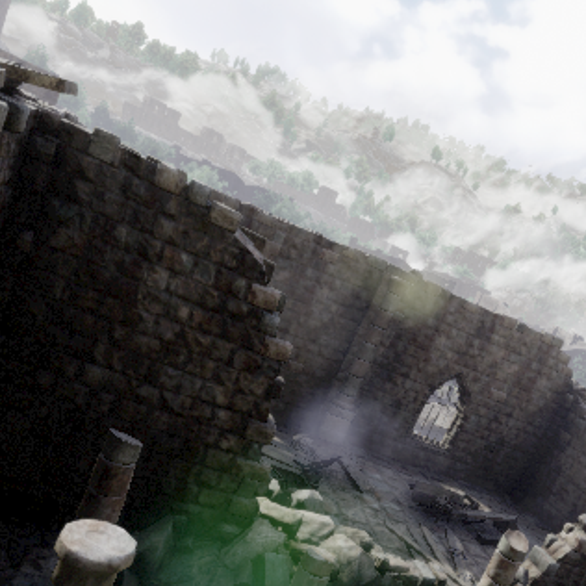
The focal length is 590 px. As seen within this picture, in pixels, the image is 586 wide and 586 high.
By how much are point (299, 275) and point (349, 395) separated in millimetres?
4752

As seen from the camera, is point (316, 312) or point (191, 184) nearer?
point (191, 184)

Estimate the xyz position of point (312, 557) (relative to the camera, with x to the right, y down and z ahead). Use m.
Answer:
(0.33, 4.24, 9.13)

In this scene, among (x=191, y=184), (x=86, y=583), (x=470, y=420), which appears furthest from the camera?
(x=470, y=420)

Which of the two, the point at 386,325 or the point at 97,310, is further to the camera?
the point at 386,325

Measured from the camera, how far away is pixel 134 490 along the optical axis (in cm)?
1159

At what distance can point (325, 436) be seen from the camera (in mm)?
21441

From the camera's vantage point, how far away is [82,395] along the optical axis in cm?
1116

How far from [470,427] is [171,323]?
15.8 m

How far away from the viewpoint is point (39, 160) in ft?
33.7

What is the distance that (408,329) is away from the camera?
22.0 meters

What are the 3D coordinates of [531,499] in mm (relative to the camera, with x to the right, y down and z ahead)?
(10044, 8747, 23046)

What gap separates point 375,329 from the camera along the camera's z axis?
2120 cm

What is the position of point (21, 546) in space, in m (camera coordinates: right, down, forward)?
(-4.62, 4.45, 10.70)

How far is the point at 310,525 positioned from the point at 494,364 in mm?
12692

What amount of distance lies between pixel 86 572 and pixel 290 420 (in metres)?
17.4

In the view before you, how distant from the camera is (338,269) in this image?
21.2 metres

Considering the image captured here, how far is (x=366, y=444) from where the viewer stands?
22537 mm

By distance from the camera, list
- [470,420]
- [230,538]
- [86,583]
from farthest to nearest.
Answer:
1. [470,420]
2. [230,538]
3. [86,583]

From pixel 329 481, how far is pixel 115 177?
11.5 m

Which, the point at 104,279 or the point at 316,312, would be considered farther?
the point at 316,312

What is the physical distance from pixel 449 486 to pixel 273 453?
28.7 ft

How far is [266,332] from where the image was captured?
11313 millimetres
